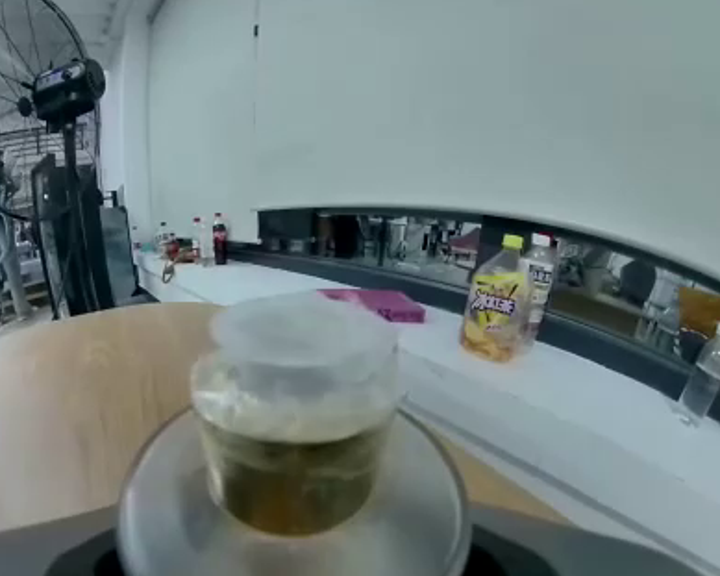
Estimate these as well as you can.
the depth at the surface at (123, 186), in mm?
Roughly 1893 millimetres.
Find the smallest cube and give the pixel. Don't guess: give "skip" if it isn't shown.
skip
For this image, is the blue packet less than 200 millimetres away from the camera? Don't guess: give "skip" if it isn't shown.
skip
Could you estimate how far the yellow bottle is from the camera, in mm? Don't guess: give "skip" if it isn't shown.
Roughly 451 millimetres.
